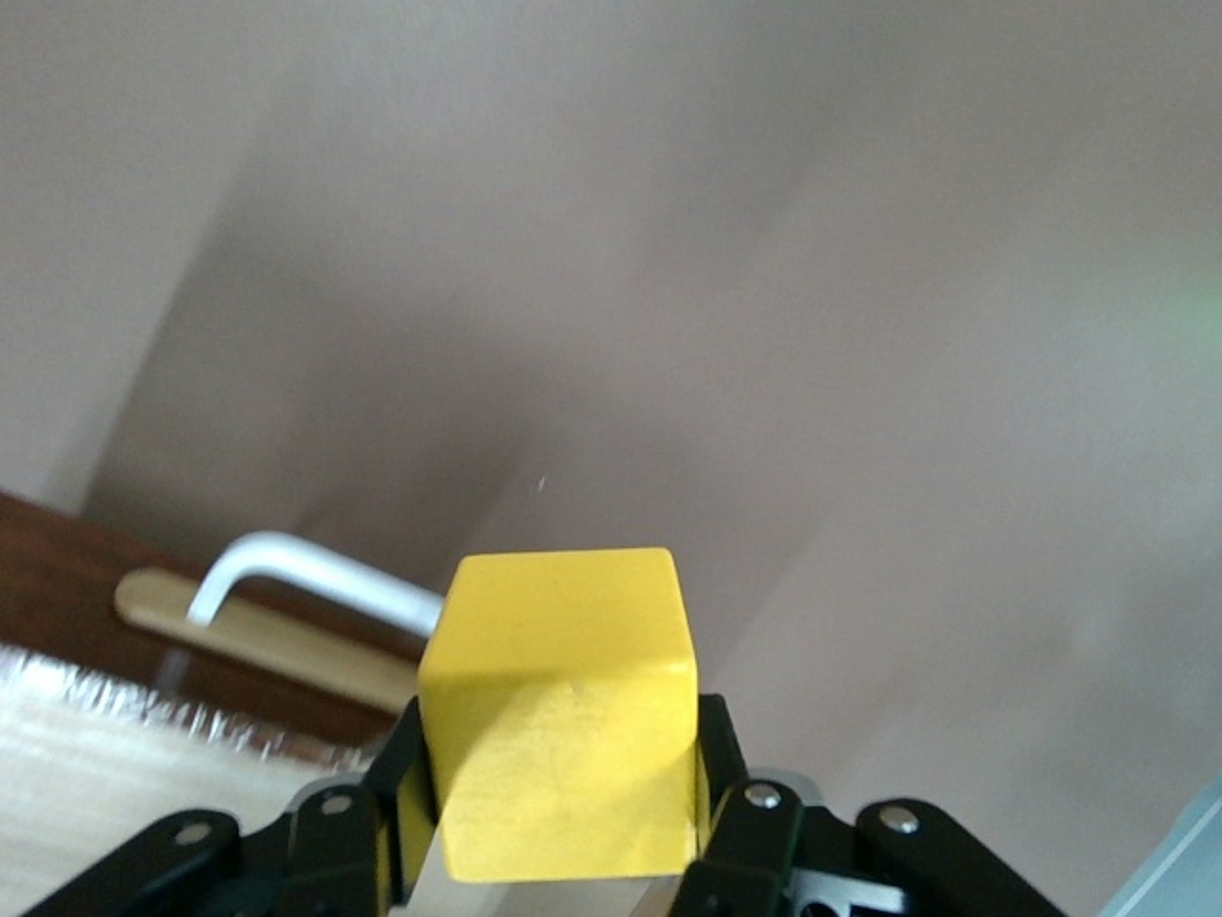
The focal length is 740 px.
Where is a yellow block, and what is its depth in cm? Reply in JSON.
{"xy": [562, 711], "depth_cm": 12.7}
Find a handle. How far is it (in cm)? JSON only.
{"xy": [314, 577], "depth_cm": 23.1}
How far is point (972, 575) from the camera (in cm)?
48.3
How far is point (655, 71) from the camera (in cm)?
33.7
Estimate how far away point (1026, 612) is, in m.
0.506
